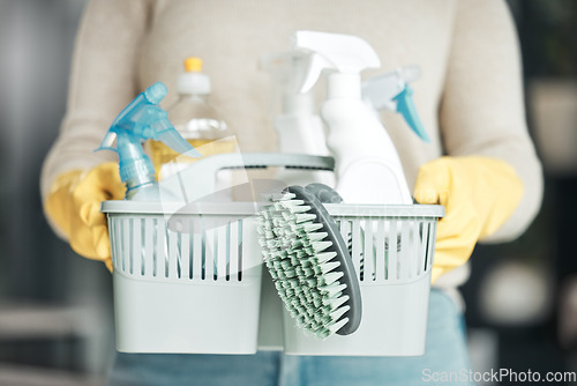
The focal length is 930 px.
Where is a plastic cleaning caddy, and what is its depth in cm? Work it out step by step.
Pixel: (224, 272)
Endpoints: (115, 269), (429, 274)
Apparent span = √((429 - 115)² + (274 - 269)²) = 314 px
Real span ≈ 29.0 cm
Depth = focal length · real span / apparent span = 930 · 29.0 / 314 = 85.9 cm
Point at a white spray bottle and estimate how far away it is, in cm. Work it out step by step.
Pixel: (353, 121)
Endpoints: (323, 34), (381, 202)
Apparent span = √((381 - 323)² + (202 - 34)²) = 178 px
Real span ≈ 17.5 cm
Depth = focal length · real span / apparent span = 930 · 17.5 / 178 = 91.4 cm
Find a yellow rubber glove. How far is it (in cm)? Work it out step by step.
Pixel: (466, 203)
Endpoints: (433, 281), (487, 157)
Apparent span = √((487 - 433)² + (281 - 157)²) = 135 px
Real span ≈ 14.4 cm
Depth = focal length · real span / apparent span = 930 · 14.4 / 135 = 99.2 cm
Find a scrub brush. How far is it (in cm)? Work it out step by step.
Pixel: (309, 262)
Endpoints: (283, 191), (339, 334)
Apparent span = √((339 - 283)² + (334 - 191)²) = 154 px
Real span ≈ 13.2 cm
Depth = focal length · real span / apparent span = 930 · 13.2 / 154 = 79.7 cm
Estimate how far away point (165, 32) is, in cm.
126.3
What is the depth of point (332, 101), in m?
0.925
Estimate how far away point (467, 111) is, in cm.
126.3
